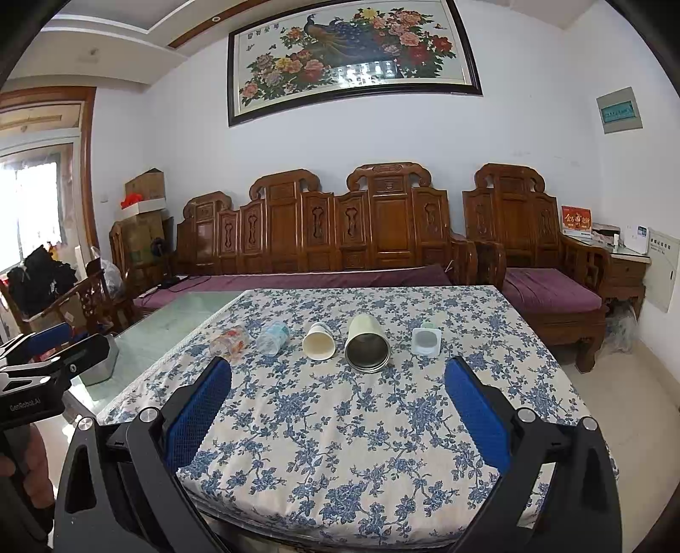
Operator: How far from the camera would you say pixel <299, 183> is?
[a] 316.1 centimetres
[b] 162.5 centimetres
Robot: [b] 162.5 centimetres
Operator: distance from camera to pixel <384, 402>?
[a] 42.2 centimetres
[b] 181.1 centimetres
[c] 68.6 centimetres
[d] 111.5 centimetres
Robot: [a] 42.2 centimetres
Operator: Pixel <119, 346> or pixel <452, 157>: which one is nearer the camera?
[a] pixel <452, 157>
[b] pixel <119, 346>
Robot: [b] pixel <119, 346>
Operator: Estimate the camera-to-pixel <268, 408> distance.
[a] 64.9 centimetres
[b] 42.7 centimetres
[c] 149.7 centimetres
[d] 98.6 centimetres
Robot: [b] 42.7 centimetres
